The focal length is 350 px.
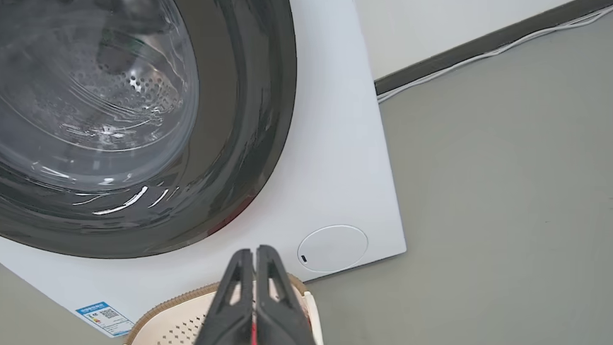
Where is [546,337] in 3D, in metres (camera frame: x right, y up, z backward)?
(0.294, -0.205, -0.455)

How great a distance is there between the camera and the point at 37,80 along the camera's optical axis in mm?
384

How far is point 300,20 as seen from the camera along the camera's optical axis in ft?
1.17

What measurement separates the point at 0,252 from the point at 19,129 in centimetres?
22.7

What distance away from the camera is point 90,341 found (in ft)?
2.22

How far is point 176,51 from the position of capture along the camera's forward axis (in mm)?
367

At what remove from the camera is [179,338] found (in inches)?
20.92

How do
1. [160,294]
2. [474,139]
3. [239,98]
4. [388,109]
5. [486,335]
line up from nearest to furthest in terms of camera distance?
[239,98], [486,335], [160,294], [474,139], [388,109]

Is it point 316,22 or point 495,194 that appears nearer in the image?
point 316,22

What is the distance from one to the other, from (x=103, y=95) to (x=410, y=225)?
0.53 metres

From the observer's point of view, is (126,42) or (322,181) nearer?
(126,42)

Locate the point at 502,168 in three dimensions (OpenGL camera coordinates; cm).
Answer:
(34.1, 0.4, -67.0)

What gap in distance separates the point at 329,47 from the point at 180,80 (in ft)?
0.55

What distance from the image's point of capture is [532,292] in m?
0.50

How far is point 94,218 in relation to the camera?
0.44 meters

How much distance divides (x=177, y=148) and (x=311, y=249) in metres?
0.27

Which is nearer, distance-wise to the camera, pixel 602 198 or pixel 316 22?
pixel 316 22

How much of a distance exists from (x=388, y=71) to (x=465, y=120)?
26.1cm

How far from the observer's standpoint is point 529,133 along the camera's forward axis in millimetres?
705

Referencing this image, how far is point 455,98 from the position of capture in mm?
855

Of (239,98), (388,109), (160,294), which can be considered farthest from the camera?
(388,109)

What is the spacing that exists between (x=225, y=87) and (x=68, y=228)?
0.31 metres

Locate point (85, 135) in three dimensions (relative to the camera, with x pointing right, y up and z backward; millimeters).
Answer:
(-293, 51, -427)
